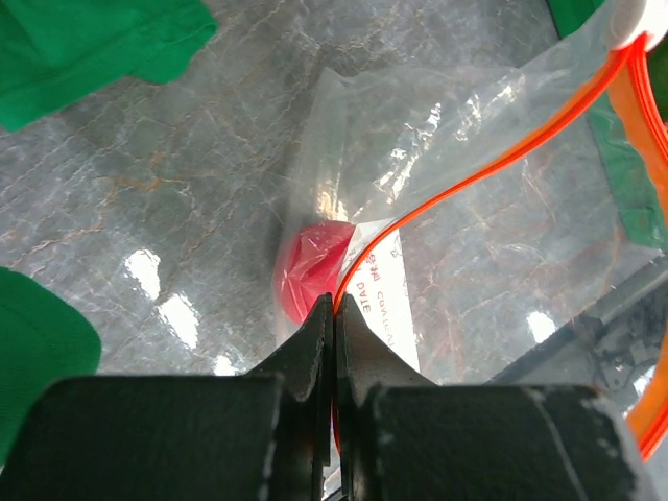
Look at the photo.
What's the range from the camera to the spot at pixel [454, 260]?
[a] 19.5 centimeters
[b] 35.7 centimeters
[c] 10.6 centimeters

b

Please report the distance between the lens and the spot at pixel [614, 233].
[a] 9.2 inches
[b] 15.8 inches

b

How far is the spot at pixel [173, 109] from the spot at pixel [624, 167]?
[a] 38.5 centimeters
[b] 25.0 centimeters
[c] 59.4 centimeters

a

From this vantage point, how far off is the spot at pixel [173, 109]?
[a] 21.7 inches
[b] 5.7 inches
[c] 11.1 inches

c

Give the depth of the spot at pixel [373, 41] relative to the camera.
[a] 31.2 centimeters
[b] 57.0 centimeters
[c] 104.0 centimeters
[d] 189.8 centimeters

a

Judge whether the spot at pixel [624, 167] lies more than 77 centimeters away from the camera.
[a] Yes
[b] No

b

